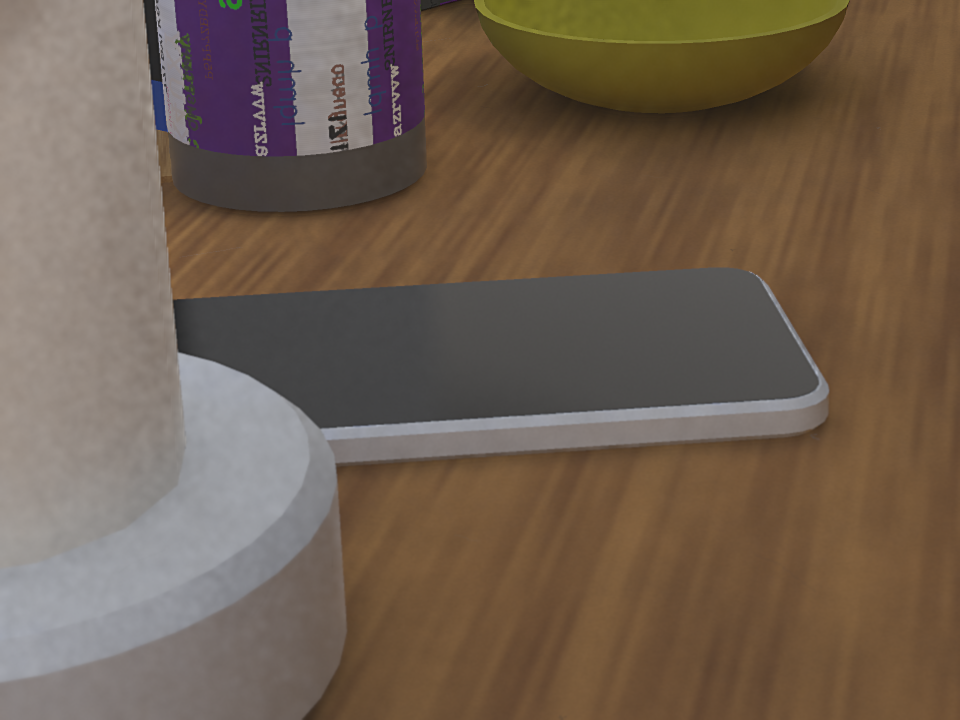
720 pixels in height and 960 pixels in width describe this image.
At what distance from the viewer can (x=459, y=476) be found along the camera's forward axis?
0.381 metres

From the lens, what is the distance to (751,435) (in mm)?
390

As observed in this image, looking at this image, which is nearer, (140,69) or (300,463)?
(140,69)

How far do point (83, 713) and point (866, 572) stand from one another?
14.1 centimetres

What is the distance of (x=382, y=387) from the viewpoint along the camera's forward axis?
0.399m

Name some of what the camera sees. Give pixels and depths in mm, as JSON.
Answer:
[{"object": "phone", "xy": [522, 362], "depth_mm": 409}]

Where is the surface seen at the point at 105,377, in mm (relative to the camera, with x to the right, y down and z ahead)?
(-53, 2, 282)

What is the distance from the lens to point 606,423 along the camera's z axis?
1.266ft

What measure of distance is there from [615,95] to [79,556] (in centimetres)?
32.2

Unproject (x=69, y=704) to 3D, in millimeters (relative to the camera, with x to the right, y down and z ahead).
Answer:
(-55, 46, 267)

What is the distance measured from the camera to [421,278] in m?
0.476

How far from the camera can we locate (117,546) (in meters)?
0.287

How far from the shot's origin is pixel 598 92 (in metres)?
0.575

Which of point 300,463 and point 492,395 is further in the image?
point 492,395

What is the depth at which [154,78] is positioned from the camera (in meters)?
0.581

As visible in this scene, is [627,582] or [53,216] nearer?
[53,216]

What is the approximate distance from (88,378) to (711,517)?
130 millimetres

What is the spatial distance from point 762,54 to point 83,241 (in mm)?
326
